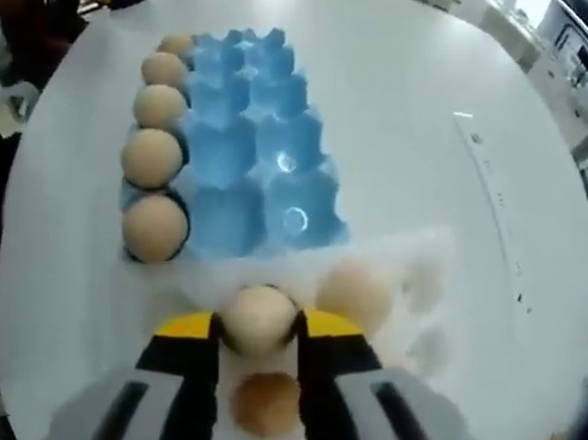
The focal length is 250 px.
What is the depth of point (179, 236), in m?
0.137
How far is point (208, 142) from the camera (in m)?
0.174
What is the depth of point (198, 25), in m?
0.298
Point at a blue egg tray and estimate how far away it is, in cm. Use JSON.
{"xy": [256, 185], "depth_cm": 15.4}
